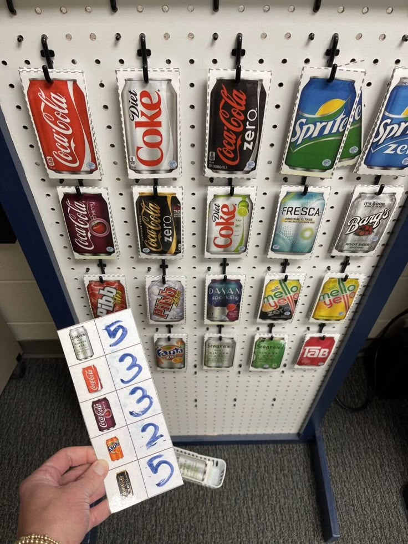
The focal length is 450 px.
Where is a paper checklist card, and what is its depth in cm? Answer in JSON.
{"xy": [121, 407], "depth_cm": 49.0}
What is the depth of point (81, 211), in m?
0.442
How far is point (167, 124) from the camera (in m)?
0.385
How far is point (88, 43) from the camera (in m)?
0.357
